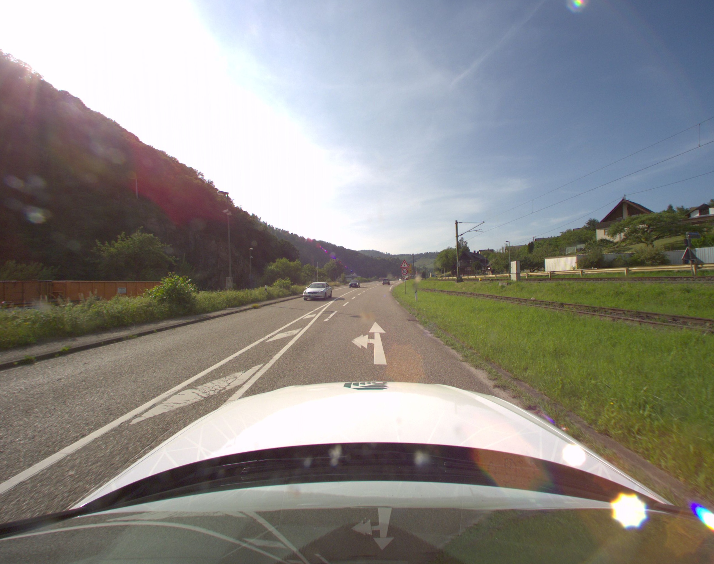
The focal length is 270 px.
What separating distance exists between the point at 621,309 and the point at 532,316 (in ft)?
12.4

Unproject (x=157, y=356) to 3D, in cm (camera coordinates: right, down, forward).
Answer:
(-393, 145, 513)

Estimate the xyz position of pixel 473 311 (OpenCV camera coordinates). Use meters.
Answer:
(4.27, 1.18, 10.25)

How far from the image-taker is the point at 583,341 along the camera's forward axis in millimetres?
4972

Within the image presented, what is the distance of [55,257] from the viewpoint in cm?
6272

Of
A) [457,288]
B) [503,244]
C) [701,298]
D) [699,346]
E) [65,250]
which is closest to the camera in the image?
[699,346]

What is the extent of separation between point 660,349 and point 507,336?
2.19 meters

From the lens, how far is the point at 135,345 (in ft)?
19.7

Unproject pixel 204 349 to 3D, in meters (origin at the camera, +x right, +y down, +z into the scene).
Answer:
(-3.38, 1.46, 5.74)

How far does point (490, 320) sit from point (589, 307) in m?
5.25

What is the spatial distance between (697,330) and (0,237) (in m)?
106

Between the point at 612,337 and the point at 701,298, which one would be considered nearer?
the point at 612,337

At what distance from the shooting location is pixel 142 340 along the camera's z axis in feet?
21.8

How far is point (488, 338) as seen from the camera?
5.45 m

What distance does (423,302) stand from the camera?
1353cm

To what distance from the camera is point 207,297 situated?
13.9 m

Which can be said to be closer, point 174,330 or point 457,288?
point 174,330

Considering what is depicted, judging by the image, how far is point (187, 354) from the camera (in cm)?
534

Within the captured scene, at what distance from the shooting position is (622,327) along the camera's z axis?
5501 millimetres

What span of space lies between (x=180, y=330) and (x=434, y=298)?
13438 millimetres

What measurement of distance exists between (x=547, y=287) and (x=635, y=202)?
70.8 meters

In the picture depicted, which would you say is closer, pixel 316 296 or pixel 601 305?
pixel 601 305

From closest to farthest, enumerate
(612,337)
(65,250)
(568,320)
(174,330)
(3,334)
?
(3,334) < (612,337) < (568,320) < (174,330) < (65,250)
